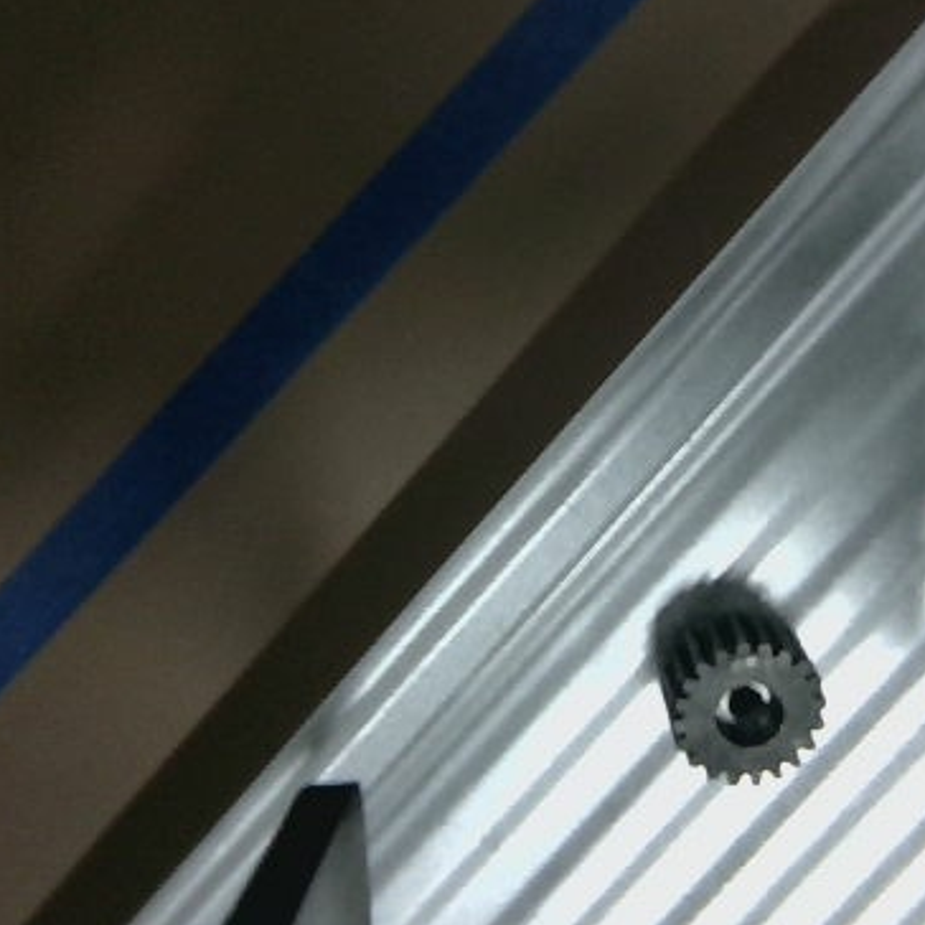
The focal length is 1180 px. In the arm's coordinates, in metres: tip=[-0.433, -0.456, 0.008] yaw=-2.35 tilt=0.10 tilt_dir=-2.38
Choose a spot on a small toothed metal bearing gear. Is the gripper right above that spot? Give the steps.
Small toothed metal bearing gear: pixel (740, 682)
Spot straight below the gripper: (703, 764)
Gap right in the picture ≈ 0.003 m
Gap up in the picture ≈ 0.017 m
Picture right, in the arm's axes = (cos(yaw), sin(yaw)) = (cos(-2.35), sin(-2.35)) = (-0.703, -0.711)
Picture up, in the arm's axes = (-sin(yaw), cos(yaw)) = (0.711, -0.703)
Move = gap right * picture right + gap up * picture up = 0.003 * (-0.703, -0.711) + 0.017 * (0.711, -0.703) = (0.010, -0.014) m
Target = tip + move = (-0.433, -0.456) + (0.010, -0.014) = (-0.423, -0.470) m
Distance to move = sqrt(0.010^2 + (-0.014)^2) = 0.017 m
Lined up (within 0.02 m)? 0.017 < 0.02, so yes
